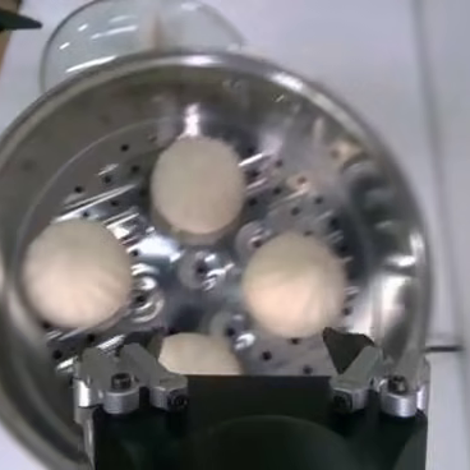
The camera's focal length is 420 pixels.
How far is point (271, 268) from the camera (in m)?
0.296
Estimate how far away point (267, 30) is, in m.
0.627
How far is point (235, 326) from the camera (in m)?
0.319
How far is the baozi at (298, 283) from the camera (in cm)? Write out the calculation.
True size ~ 7.3 cm
Opposite edges: (253, 316), (335, 257)
Apparent size = sqrt((335 - 253)**2 + (316 - 257)**2) = 101 px
Distance = focal length * true size / apparent size = 420 * 7.3 / 101 = 30.4 cm
